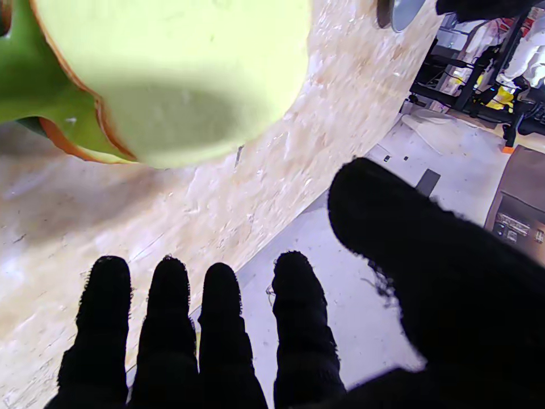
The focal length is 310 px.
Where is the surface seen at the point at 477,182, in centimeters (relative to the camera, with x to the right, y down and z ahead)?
(47.8, -5.1, 77.2)

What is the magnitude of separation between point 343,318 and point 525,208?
0.531 meters

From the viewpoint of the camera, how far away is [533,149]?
87.2cm

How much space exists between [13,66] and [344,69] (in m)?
0.371

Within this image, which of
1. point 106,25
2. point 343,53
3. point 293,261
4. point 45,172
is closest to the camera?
point 106,25

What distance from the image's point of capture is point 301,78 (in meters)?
0.151

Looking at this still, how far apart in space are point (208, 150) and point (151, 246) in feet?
0.548

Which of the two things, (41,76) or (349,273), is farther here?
(349,273)

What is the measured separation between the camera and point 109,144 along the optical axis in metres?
0.110

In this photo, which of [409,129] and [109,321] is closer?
[109,321]

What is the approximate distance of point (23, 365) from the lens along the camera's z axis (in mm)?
206

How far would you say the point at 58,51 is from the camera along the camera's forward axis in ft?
0.269

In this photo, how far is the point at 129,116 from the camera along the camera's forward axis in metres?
0.099

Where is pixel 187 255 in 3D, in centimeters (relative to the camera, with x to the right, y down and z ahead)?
(-9.0, 5.4, 32.0)

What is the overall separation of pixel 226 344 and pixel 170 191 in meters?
0.164

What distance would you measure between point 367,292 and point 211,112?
1.588ft

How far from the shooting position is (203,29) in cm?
10.5

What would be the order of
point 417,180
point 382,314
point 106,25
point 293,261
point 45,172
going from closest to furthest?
point 106,25, point 293,261, point 45,172, point 382,314, point 417,180

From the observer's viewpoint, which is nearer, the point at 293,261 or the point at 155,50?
the point at 155,50

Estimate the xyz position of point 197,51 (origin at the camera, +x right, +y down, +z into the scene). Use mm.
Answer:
(-26, -54, 106)

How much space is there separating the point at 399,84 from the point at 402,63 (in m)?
0.073

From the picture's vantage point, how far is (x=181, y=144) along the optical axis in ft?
0.377

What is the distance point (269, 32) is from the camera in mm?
125
